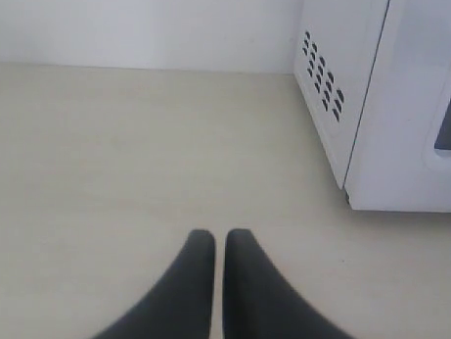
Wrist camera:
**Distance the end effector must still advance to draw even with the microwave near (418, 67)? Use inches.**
roughly 9.3 in

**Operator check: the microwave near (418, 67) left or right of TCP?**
right

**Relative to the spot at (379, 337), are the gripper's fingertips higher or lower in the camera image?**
higher

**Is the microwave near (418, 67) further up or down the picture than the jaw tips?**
up

